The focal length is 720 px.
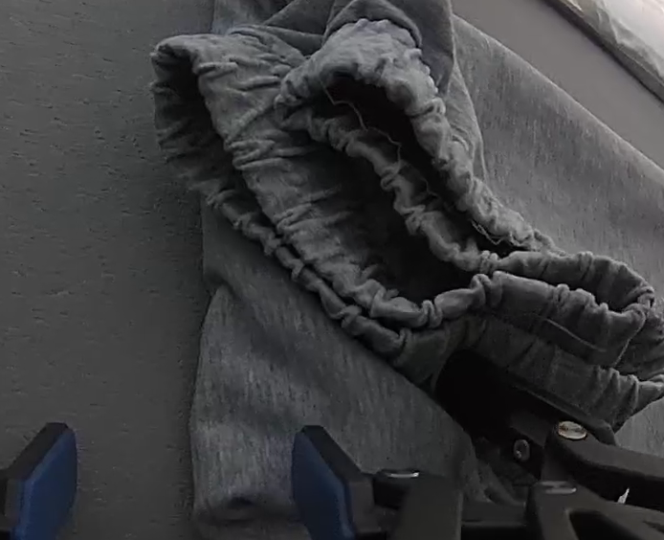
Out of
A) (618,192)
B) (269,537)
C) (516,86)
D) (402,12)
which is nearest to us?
(269,537)

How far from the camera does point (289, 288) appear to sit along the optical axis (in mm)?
168

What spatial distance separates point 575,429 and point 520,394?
0.018m

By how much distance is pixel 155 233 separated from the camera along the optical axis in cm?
19.6

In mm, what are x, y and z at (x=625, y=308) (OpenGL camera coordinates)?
(72, -9, -165)

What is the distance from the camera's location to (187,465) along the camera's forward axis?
0.573 ft

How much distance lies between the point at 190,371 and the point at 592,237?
0.681 ft

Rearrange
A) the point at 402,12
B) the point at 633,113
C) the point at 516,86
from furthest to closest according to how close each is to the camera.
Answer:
the point at 633,113 > the point at 516,86 > the point at 402,12

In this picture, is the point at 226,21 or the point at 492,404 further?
the point at 226,21

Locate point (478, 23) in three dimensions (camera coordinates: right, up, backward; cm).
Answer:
(8.0, 12.5, -35.1)

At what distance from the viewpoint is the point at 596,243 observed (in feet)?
1.034

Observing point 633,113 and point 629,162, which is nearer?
point 629,162

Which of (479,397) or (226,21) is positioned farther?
(226,21)

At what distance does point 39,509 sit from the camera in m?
0.101

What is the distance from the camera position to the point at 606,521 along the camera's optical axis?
0.294 feet

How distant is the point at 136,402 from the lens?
17.3cm

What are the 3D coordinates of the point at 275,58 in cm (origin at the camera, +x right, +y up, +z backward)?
(-1.3, 5.3, -17.5)

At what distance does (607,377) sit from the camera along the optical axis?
0.544ft

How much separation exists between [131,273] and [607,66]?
0.364 m

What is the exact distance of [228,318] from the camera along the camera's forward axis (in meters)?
0.176

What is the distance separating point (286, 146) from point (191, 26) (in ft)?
0.308

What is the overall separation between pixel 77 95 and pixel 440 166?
10.9cm

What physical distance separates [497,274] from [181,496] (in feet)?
0.307
